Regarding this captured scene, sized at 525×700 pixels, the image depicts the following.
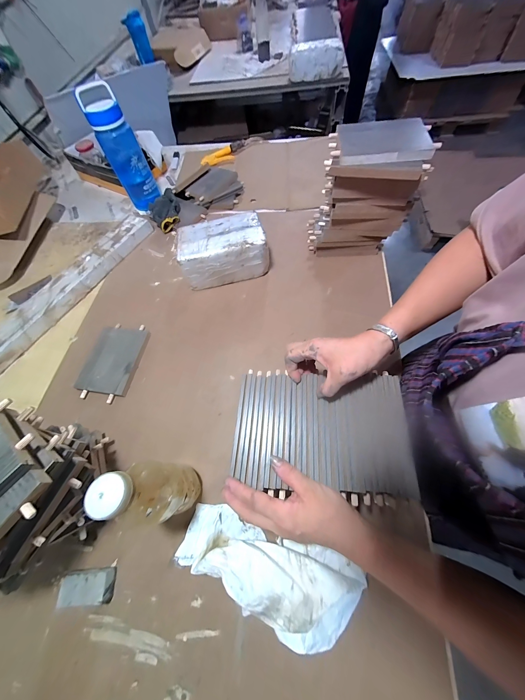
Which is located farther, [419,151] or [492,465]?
[419,151]

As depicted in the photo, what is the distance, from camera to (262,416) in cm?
34.6

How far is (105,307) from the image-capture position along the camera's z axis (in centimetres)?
61.9

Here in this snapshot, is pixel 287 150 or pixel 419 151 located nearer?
pixel 419 151

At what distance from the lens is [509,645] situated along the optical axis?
0.636 ft

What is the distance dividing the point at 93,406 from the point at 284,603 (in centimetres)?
47.0

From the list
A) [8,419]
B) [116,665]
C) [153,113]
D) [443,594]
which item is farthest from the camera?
[153,113]

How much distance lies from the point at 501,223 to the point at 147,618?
2.241 ft

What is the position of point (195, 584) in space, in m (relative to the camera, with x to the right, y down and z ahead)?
(-0.100, 0.353, 0.353)

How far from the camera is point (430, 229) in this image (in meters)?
1.736

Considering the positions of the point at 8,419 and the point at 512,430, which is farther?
the point at 8,419

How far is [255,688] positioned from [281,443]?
1.020 ft

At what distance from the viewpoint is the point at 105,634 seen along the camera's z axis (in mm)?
335

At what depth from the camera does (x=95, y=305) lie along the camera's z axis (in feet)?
2.073

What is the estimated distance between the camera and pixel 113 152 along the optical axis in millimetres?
691

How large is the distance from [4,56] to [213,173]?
3.343 feet

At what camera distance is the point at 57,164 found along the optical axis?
1040 mm

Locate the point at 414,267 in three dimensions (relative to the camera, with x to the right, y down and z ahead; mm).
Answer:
(1155, -630, 1780)

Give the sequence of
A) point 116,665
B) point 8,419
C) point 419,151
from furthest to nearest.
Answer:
1. point 419,151
2. point 116,665
3. point 8,419

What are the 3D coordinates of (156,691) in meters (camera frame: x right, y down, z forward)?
(-0.140, 0.448, 0.308)

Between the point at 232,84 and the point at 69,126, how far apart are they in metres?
0.880

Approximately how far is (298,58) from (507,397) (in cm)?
173.5

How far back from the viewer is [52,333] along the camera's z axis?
0.601 metres
